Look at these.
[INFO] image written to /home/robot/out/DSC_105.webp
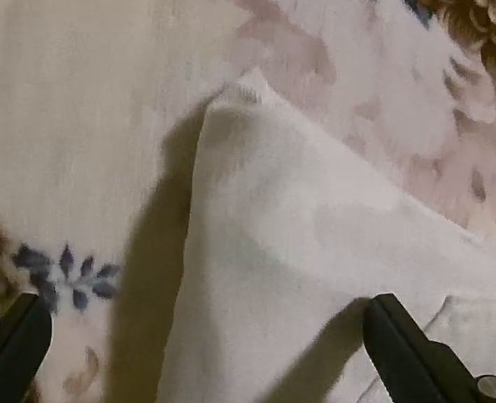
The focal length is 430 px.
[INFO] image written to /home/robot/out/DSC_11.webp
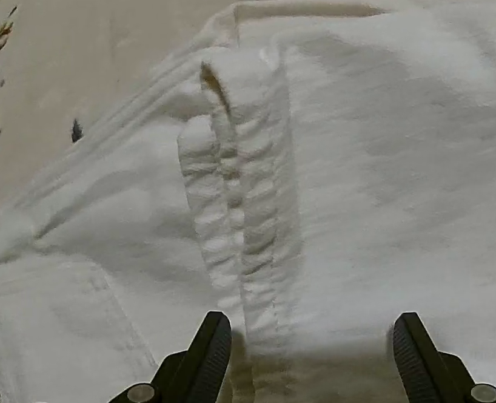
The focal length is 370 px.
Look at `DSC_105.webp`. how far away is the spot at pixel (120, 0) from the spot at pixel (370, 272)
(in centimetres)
about 13.6 centimeters
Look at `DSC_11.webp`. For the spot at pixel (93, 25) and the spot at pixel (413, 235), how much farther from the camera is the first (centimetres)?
about 13.0 centimeters
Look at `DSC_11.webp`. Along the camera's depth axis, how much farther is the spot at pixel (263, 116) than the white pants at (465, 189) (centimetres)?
about 3.0 centimeters
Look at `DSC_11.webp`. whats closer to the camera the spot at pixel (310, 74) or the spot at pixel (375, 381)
the spot at pixel (375, 381)
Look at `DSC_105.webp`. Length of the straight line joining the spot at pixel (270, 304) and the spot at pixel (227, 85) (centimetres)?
about 8.1 centimeters
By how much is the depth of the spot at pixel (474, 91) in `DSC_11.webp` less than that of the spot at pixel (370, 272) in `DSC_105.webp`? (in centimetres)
3.4 centimeters
